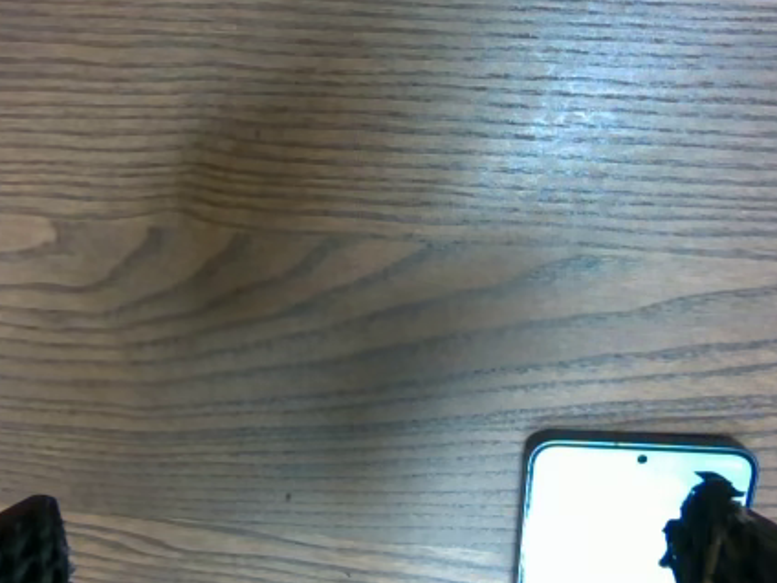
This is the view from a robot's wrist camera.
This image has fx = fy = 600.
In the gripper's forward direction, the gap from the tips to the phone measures 9.4 centimetres.
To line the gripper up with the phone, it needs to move 9.3 centimetres to the right.
